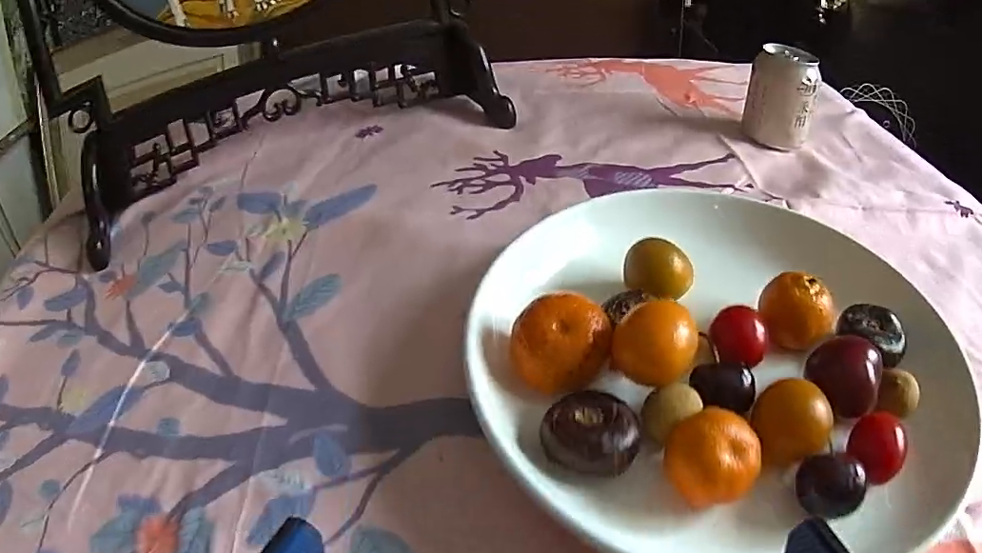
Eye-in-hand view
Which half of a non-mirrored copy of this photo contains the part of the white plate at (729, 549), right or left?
Right

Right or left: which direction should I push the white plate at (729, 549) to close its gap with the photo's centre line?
Left

